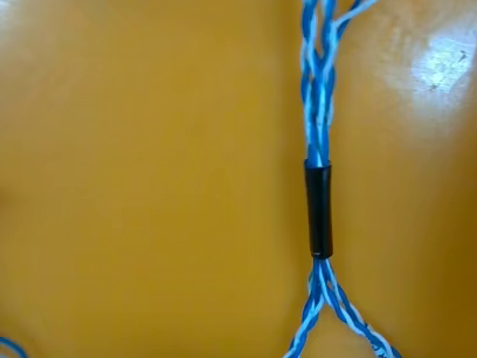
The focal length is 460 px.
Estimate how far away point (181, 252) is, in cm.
10.0
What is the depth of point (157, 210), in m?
0.098
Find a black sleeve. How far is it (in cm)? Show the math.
Position in the image: (317, 210)
Edges: (317, 166), (320, 258)
Size in the image = sqrt((320 - 317)^2 + (258 - 166)^2) = 92 px
Actual size: about 2.0 cm
Depth = focal length * actual size / size in the image = 460 * 2.0 / 92 = 10.0 cm
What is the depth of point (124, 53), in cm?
9.0
